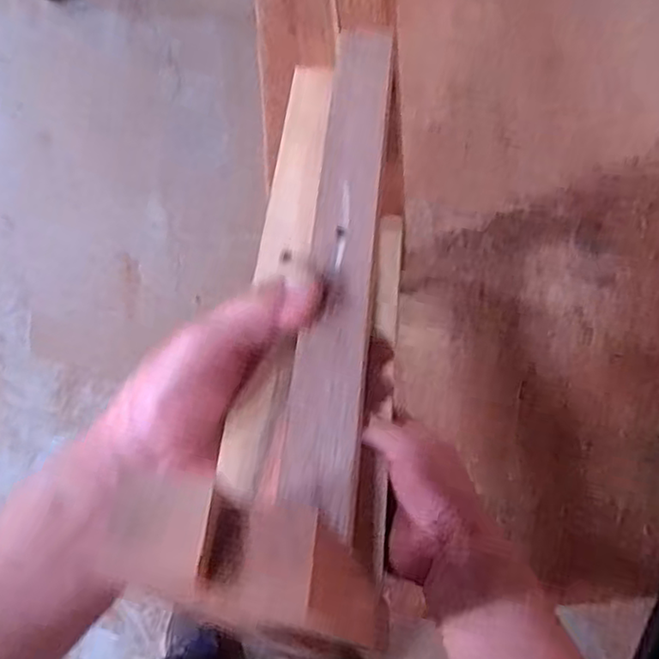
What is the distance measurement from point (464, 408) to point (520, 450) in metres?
0.061

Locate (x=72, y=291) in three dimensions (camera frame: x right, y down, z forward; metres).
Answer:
(-0.536, -0.080, 1.413)

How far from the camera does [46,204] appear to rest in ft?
4.870

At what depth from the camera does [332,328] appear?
0.299m

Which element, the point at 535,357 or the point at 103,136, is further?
the point at 103,136

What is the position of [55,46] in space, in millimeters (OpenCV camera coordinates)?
(-649, -669, 1603)

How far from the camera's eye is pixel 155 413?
11.35 inches

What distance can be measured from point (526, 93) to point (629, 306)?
0.248m

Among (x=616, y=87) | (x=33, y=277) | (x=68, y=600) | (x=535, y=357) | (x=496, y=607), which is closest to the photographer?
(x=68, y=600)

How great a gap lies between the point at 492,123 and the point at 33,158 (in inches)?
46.45

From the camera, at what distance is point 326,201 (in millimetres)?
331

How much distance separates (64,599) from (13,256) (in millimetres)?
1339

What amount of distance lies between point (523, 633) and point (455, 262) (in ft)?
1.199

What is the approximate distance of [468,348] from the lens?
25.10 inches

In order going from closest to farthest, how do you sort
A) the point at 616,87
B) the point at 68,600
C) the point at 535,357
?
1. the point at 68,600
2. the point at 535,357
3. the point at 616,87

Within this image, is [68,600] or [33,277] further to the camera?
[33,277]

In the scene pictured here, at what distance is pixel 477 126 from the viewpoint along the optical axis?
27.69 inches

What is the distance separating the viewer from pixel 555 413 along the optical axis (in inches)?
24.52

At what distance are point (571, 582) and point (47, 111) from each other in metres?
1.466

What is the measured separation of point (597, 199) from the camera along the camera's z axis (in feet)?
2.222

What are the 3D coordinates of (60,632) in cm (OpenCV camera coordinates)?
(-11.0, 12.5, 27.8)

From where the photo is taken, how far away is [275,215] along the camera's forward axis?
0.357m

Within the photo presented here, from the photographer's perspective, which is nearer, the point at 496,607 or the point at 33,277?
the point at 496,607
